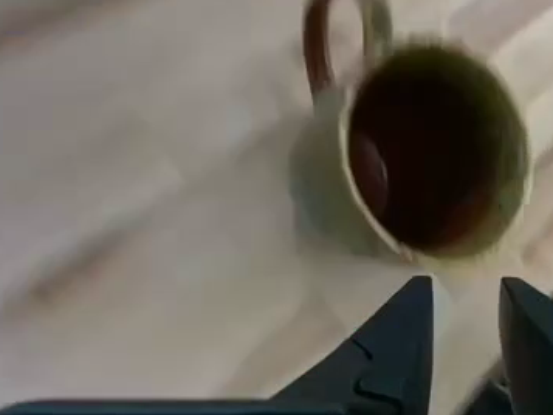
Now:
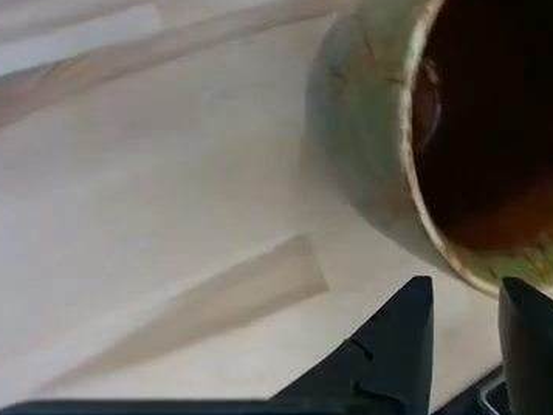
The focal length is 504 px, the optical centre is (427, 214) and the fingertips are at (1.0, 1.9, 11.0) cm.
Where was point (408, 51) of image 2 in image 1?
[339, 141]
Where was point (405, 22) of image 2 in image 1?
[332, 124]
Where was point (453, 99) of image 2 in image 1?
[392, 163]
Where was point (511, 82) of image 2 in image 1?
[425, 140]
